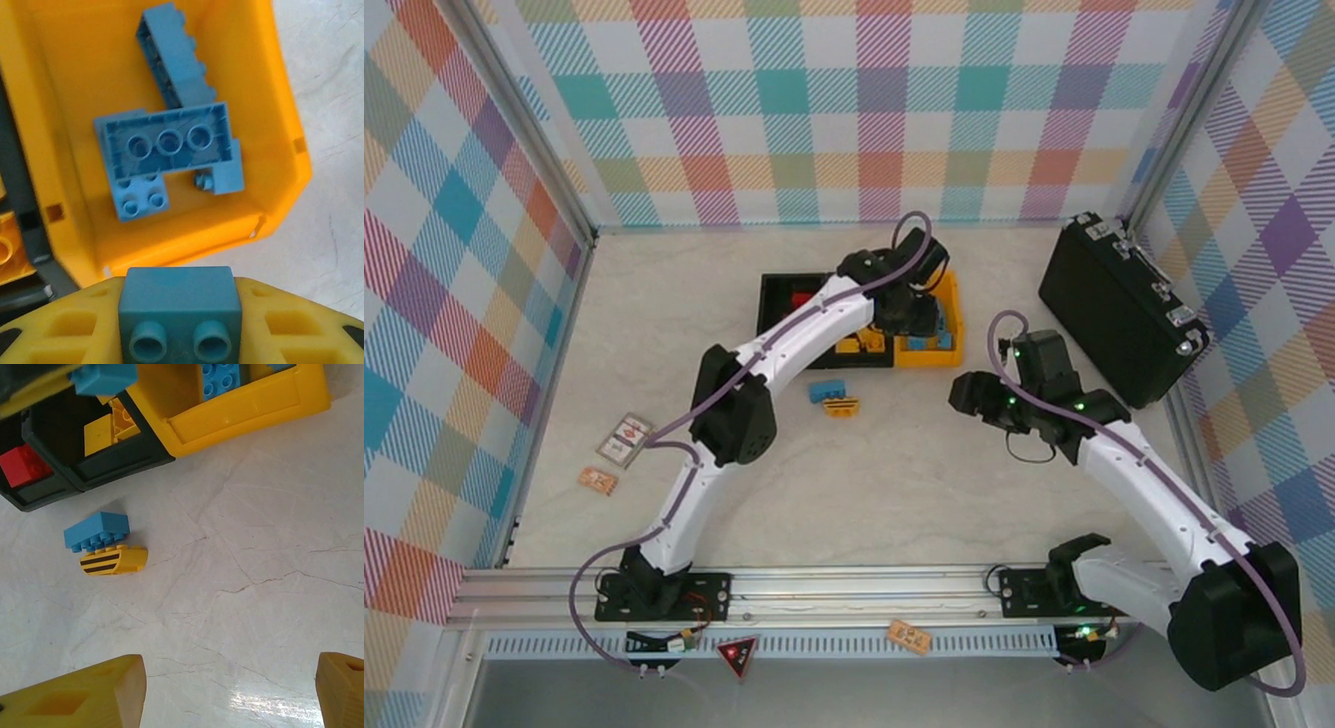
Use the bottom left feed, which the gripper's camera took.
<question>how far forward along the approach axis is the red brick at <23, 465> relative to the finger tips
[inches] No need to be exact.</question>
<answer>The red brick at <23, 465>: 10 in.</answer>
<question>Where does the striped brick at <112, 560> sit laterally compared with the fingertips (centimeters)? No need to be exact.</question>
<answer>10 cm left or so.</answer>
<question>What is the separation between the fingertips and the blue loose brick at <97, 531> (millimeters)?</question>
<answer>approx 235 mm</answer>
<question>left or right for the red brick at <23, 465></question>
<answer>Confirmed: left.</answer>
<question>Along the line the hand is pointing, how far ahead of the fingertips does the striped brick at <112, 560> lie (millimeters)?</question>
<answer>About 176 mm, forward only.</answer>
